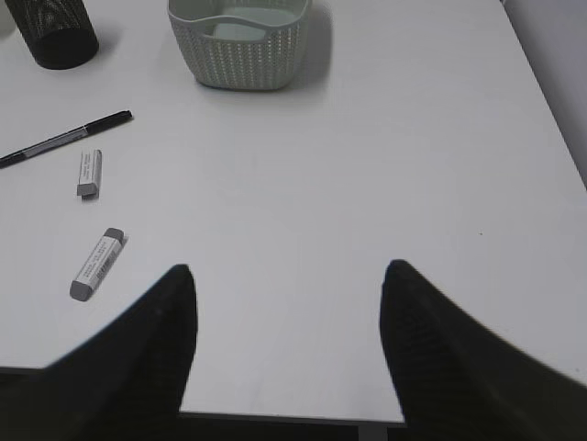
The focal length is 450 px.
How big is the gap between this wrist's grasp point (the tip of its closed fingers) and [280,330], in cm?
24.4

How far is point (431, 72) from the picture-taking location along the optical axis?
553mm

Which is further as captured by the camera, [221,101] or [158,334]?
[221,101]

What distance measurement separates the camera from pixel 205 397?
1.062 feet

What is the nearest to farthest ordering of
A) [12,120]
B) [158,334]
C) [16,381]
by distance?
[158,334], [16,381], [12,120]

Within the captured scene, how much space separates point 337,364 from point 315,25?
456mm

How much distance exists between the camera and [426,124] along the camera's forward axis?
0.498 meters

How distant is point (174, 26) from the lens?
1.543 ft

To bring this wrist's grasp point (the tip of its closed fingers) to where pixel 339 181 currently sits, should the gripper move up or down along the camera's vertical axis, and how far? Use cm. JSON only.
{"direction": "up", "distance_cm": 4.7}

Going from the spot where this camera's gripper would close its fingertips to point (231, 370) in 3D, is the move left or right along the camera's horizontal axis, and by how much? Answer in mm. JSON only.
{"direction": "left", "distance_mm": 46}

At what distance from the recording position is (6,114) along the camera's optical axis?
50.1 centimetres

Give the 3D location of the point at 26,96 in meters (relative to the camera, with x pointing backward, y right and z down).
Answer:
(-0.518, -0.308, -0.121)

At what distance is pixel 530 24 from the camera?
1.974ft

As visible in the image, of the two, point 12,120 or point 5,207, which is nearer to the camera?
point 5,207

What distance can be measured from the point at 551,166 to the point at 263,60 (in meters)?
0.317

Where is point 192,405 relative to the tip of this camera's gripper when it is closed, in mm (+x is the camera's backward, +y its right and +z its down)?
(-200, -72, 117)

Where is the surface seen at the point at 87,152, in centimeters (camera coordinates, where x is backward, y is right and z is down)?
(-45.4, -20.8, -5.0)

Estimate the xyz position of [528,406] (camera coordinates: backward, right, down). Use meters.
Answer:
(-0.062, 0.032, 0.028)

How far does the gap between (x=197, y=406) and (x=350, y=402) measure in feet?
0.356

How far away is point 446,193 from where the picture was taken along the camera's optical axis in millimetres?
439

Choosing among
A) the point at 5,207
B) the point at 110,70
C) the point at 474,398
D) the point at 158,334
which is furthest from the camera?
the point at 110,70

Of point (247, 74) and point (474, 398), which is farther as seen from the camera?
point (247, 74)

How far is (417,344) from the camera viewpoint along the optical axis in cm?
9.4

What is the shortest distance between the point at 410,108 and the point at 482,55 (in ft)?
0.477

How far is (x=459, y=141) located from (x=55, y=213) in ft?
1.342

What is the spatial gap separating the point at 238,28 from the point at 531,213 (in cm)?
37.3

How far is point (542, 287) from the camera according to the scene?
0.379 meters
